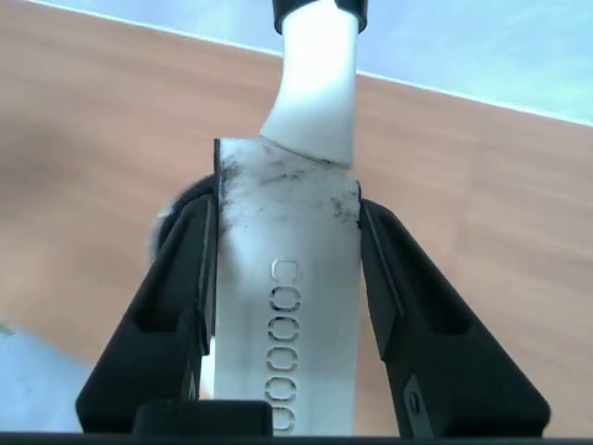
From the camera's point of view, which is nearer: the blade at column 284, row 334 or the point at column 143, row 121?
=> blade at column 284, row 334
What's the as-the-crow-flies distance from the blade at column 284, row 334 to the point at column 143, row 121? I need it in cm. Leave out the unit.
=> 66.3
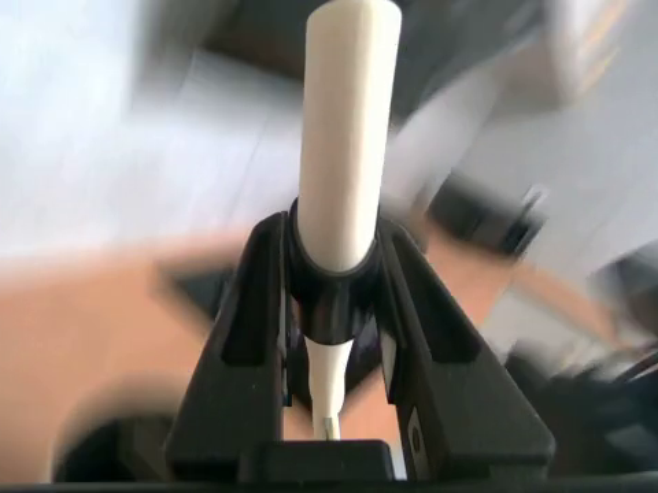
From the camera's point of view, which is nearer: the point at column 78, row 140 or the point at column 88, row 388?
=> point at column 88, row 388
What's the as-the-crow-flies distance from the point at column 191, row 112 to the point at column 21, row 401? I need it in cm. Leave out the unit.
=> 49.6
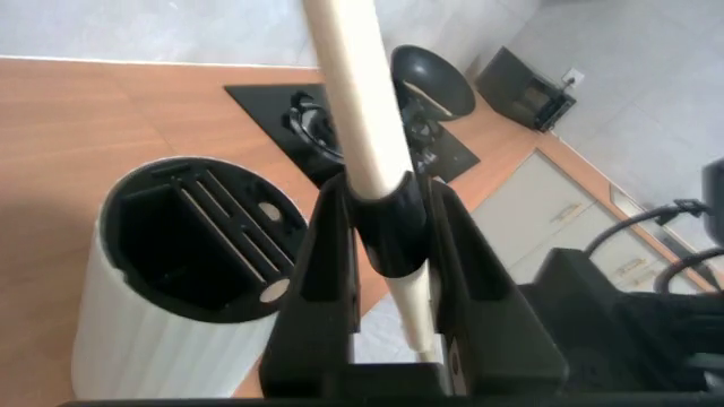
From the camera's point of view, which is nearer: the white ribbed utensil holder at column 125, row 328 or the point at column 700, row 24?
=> white ribbed utensil holder at column 125, row 328
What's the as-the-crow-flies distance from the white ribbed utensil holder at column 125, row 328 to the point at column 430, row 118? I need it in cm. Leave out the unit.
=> 84.6
